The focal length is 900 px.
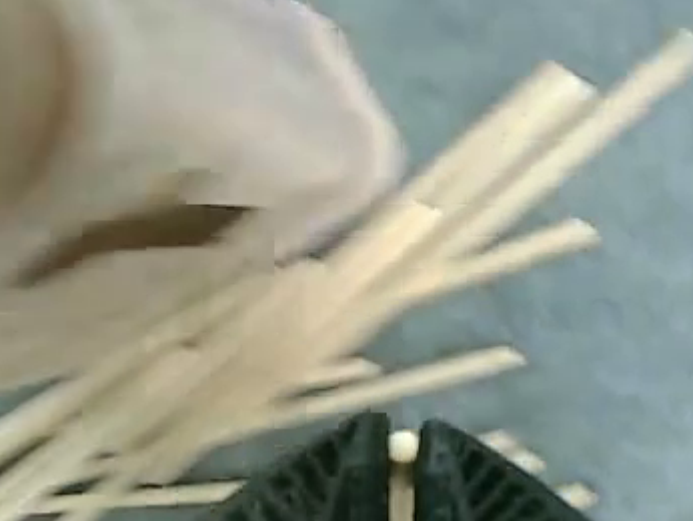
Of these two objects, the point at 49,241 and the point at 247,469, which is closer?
the point at 49,241

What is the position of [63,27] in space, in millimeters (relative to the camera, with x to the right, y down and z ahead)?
(-40, -33, 135)

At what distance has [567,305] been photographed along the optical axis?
272 millimetres

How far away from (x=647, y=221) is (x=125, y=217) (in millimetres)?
154

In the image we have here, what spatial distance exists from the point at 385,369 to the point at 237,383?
0.049m

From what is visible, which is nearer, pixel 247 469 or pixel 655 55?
pixel 655 55

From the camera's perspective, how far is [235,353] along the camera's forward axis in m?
0.301

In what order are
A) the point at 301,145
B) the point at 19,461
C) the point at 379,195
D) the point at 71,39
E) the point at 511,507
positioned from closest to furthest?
the point at 511,507, the point at 71,39, the point at 301,145, the point at 379,195, the point at 19,461

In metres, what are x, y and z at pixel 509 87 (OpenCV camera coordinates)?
(0.050, -0.053, 0.275)

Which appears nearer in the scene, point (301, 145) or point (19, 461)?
point (301, 145)

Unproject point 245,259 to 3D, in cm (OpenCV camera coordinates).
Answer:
(-3.1, 0.0, 28.6)

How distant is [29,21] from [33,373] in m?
0.176

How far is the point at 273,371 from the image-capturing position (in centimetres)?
29.9

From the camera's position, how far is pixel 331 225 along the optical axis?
0.957ft

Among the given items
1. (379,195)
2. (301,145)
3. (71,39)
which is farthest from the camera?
(379,195)

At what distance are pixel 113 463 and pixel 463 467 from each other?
0.227 metres

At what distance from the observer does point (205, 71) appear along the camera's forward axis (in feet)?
0.565

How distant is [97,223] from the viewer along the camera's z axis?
0.591 ft

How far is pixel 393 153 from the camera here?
28.6 centimetres

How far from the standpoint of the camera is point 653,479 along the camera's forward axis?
266mm

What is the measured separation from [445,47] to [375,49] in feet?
0.074

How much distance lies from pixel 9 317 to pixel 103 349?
0.089 meters

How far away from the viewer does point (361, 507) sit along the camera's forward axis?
0.115 meters
